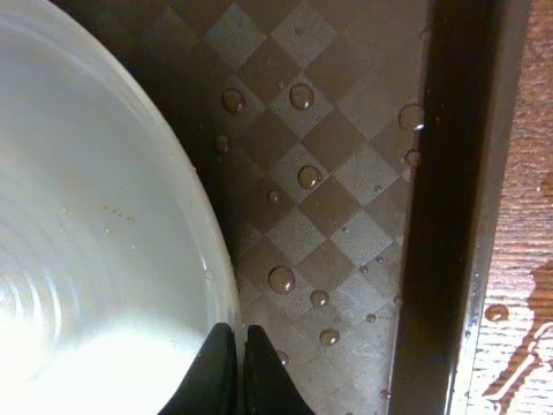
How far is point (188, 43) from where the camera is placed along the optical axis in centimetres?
10.0

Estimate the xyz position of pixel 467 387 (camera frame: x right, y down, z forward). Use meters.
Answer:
(0.056, 0.053, 0.115)

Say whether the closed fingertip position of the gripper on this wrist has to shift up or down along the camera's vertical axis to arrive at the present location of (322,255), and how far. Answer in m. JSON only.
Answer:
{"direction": "up", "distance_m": 0.021}

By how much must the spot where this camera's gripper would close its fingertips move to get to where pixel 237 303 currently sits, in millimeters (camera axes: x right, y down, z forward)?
(-1, -6, 17)

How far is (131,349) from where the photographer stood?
0.377 ft

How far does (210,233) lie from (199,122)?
32 mm

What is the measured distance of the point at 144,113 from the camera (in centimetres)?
9.9

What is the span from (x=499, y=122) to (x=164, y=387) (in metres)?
0.122

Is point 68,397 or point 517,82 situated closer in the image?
point 517,82

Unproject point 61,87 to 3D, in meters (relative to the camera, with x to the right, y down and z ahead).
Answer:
(-0.061, -0.034, 0.100)

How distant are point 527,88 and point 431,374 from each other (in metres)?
0.083

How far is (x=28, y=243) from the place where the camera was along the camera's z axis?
11.2 centimetres

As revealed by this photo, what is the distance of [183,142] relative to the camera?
0.105 meters

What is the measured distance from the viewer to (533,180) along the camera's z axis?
0.346 feet

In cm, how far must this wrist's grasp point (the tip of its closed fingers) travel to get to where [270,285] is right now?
2.3

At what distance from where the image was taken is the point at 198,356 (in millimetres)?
73

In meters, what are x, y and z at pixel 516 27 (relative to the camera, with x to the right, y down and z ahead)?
(0.057, -0.043, 0.095)

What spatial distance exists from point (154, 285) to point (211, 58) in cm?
6.8

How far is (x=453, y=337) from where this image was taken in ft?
0.369

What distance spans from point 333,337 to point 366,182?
0.157 ft

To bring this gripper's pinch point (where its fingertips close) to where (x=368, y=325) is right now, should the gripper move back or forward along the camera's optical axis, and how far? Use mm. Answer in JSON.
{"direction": "forward", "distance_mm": 20}

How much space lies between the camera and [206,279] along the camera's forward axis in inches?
4.32

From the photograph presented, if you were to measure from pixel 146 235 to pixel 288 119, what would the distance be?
0.175 ft
